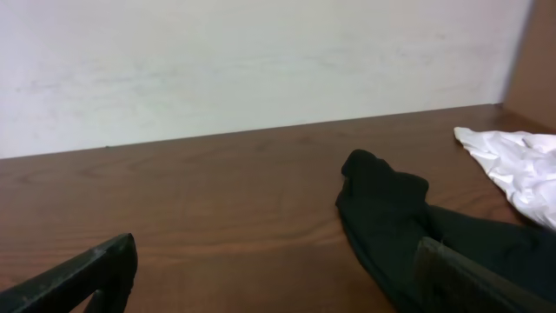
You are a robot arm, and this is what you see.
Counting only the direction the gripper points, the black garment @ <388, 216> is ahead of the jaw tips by 18.2 centimeters.
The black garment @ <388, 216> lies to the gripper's right.
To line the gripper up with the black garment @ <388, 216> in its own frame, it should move 12.3 centimeters right and 11.8 centimeters down.
